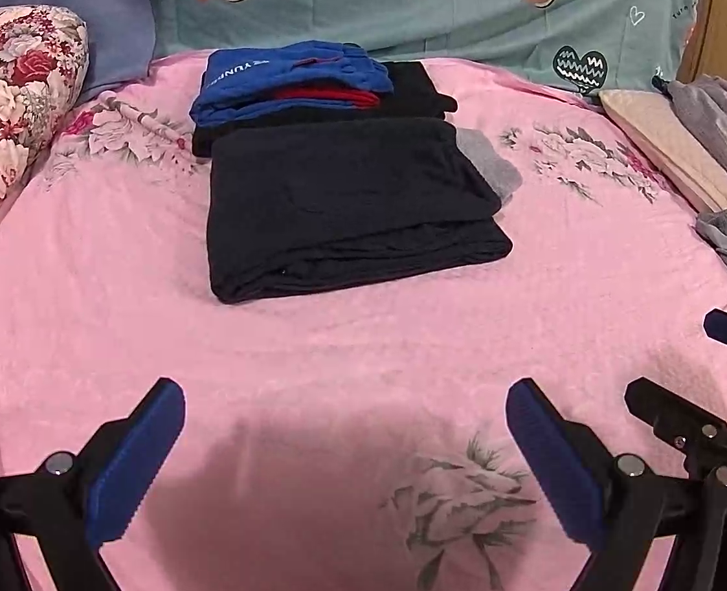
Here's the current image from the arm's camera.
1. So how far away from us is the pink bedspread at <84, 310> in this picture (centimeters)? Format: JSON
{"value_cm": 23.6}
2. As seen in the photo, which lies farther from the camera: point <275, 80> or the cream cloth at <673, 161>? Format: JSON
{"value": "cream cloth at <673, 161>"}
3. Which lies at a shorter distance from the camera: point <346, 423> or point <248, 237>? Format: JSON
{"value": "point <346, 423>"}
4. How far off is point <625, 95> from the pink bedspread at <84, 310> (centimeters)? Format: JSON
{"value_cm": 91.9}
